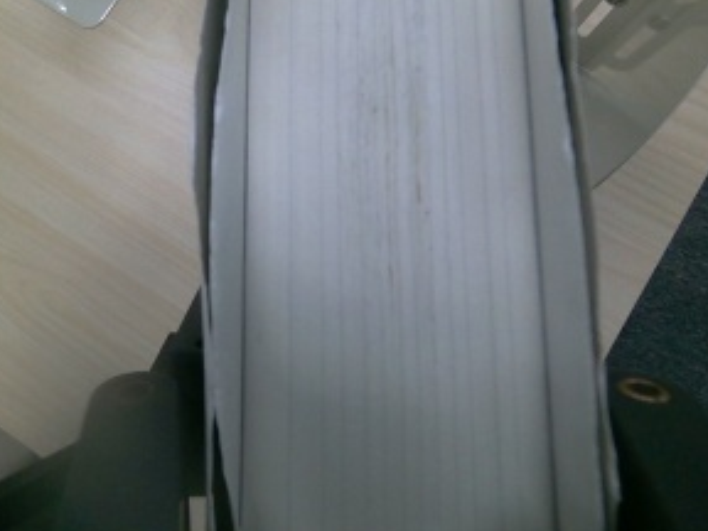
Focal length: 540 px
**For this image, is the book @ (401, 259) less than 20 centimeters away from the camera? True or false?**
True

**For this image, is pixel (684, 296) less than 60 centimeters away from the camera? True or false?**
False

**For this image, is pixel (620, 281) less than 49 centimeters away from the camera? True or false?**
True

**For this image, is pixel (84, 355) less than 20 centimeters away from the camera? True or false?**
False

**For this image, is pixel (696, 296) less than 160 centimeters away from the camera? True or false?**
True

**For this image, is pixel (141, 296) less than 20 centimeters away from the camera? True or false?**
False

